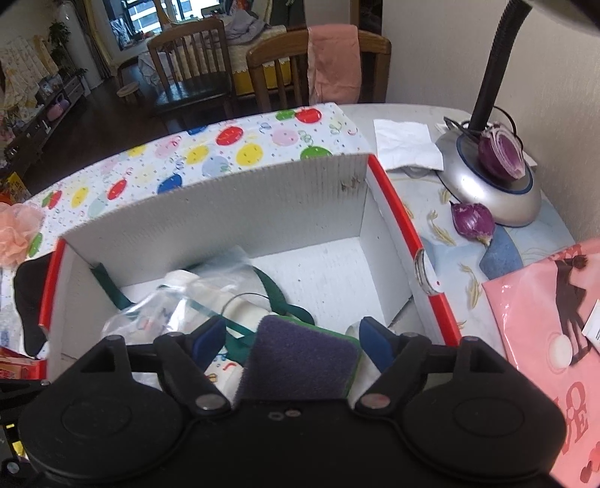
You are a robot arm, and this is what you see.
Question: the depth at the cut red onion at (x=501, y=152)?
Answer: roughly 9.2 inches

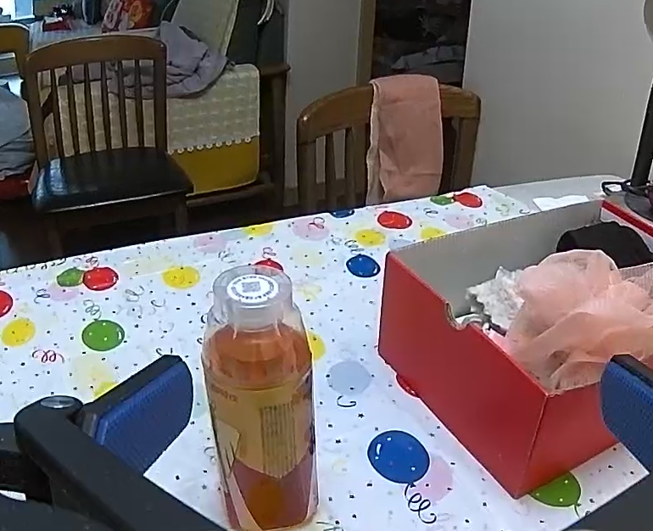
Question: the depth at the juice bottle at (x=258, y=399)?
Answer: roughly 13.6 inches

